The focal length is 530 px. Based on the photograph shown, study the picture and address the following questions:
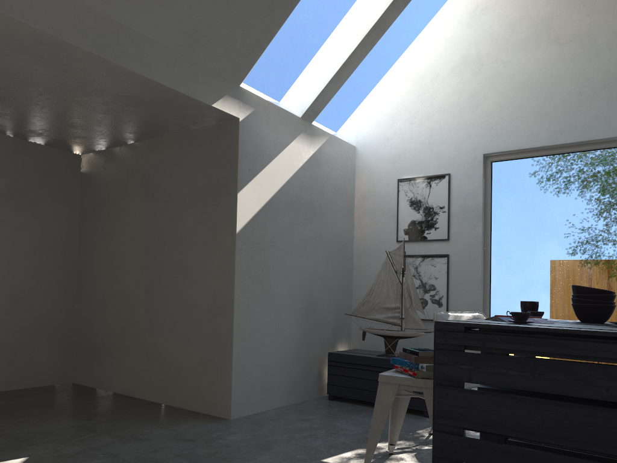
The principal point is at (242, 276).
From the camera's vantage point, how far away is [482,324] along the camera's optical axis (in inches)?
86.0

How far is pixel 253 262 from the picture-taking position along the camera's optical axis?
388cm

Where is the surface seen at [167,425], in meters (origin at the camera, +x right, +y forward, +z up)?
(-0.51, 3.46, -0.98)

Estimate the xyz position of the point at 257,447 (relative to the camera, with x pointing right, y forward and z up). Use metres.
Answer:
(0.07, 3.03, -0.98)

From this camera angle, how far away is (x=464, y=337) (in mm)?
2216

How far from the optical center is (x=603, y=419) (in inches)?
74.9

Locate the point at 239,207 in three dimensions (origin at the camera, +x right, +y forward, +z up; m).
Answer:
(-0.02, 3.75, 0.49)

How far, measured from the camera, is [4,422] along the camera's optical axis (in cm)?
338

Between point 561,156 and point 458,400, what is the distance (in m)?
2.89

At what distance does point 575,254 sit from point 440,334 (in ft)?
8.18

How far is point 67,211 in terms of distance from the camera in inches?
190

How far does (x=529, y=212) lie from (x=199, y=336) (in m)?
2.84

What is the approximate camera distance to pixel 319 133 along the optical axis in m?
4.61

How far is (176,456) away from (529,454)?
169 centimetres

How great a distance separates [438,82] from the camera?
15.3 feet

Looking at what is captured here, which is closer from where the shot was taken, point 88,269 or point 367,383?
point 367,383

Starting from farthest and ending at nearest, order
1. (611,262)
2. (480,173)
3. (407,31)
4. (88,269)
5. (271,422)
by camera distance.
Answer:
1. (407,31)
2. (88,269)
3. (480,173)
4. (611,262)
5. (271,422)

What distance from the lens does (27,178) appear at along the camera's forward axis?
4.53 m

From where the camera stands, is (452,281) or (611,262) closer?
(611,262)

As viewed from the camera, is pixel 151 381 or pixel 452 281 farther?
pixel 452 281

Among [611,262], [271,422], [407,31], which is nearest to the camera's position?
[271,422]

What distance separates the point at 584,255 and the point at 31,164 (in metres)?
4.53

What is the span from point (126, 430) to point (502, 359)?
223 centimetres
